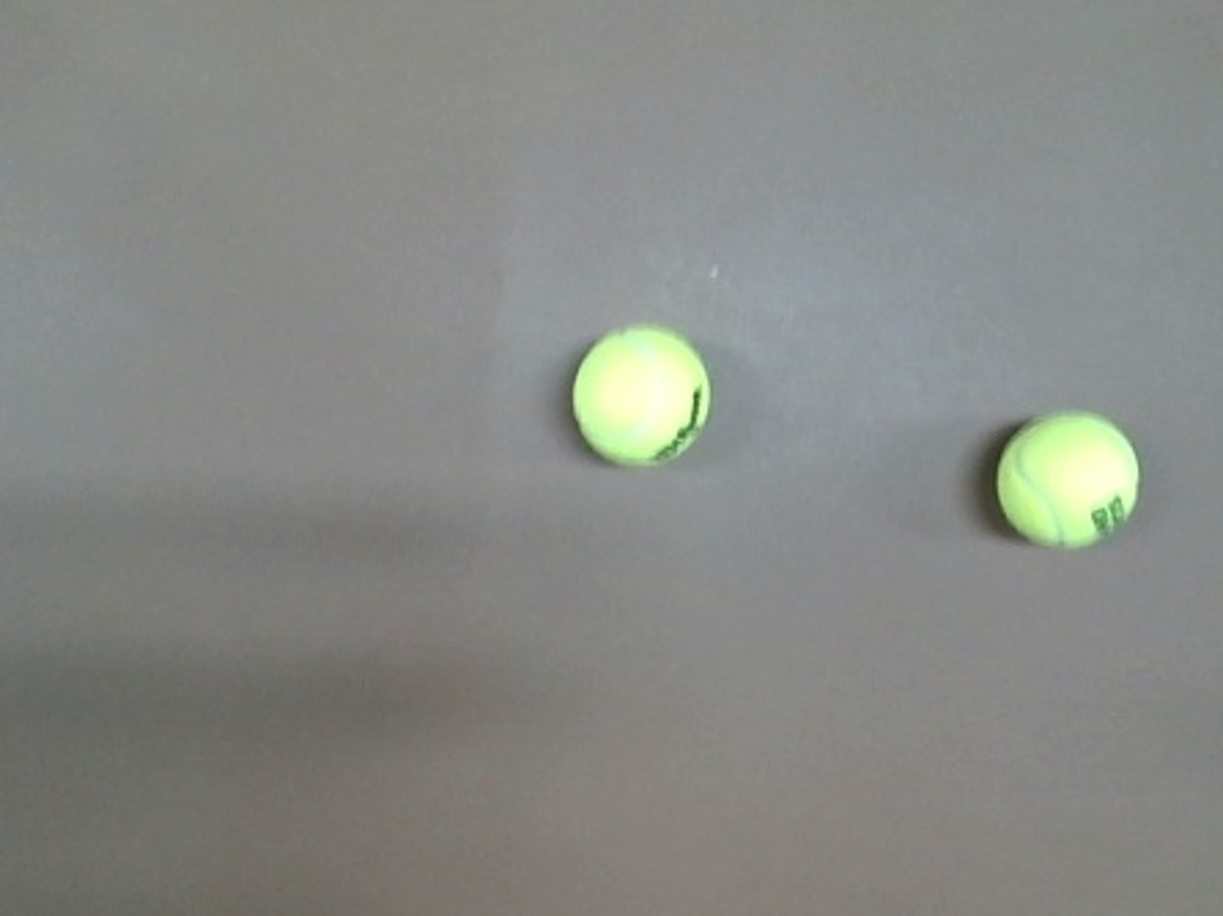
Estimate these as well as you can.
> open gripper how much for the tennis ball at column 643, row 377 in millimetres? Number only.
66
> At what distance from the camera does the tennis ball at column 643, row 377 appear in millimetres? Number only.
508
